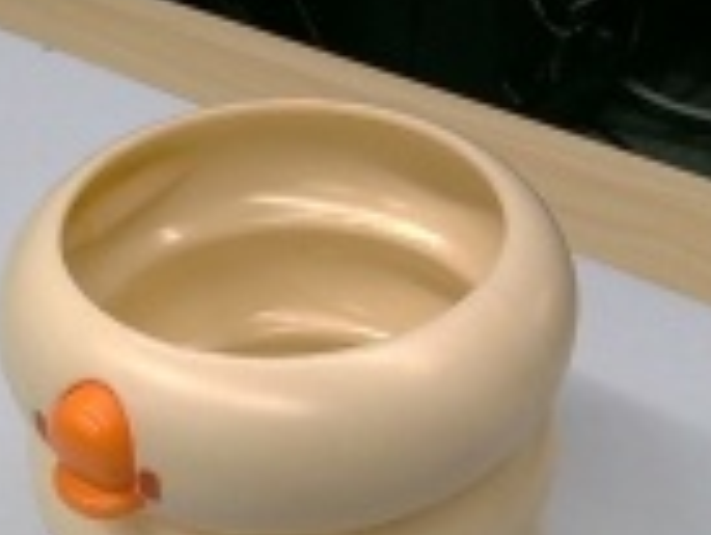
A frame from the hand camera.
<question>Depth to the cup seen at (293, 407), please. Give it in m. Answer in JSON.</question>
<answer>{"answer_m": 0.167}</answer>
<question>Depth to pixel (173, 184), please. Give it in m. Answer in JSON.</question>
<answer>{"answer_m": 0.232}</answer>
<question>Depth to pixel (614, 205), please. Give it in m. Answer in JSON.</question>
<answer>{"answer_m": 0.411}</answer>
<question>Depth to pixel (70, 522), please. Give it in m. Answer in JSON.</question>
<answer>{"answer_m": 0.194}</answer>
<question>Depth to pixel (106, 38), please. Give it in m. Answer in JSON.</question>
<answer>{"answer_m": 0.522}</answer>
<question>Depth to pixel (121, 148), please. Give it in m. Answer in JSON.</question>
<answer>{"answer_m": 0.216}</answer>
